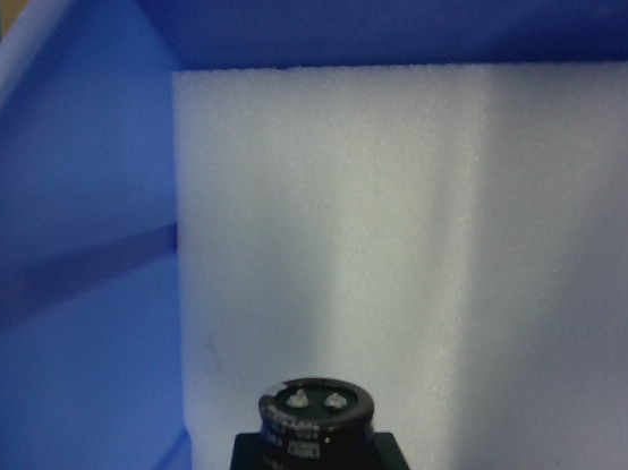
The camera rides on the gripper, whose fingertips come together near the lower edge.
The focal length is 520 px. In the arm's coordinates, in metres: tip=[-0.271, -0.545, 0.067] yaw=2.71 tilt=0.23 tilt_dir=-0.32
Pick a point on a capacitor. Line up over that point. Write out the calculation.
Capacitor: pixel (315, 418)
Where the gripper would land: (314, 465)
Gap right in the picture ≈ 0.004 m
Gap up in the picture ≈ 0.023 m
Picture right, in the arm's axes = (cos(yaw), sin(yaw)) = (cos(2.71), sin(2.71)) = (-0.908, 0.418)
Picture up, in the arm's axes = (-sin(yaw), cos(yaw)) = (-0.418, -0.908)
Move = gap right * picture right + gap up * picture up = 0.004 * (-0.908, 0.418) + 0.023 * (-0.418, -0.908) = (-0.013, -0.019) m
Goal = tip + move = (-0.271, -0.545) + (-0.013, -0.019) = (-0.284, -0.564) m
Distance to move = sqrt((-0.013)^2 + (-0.019)^2) = 0.023 m
Lined up before the move (within 0.02 m)? 0.023 >= 0.02, so no
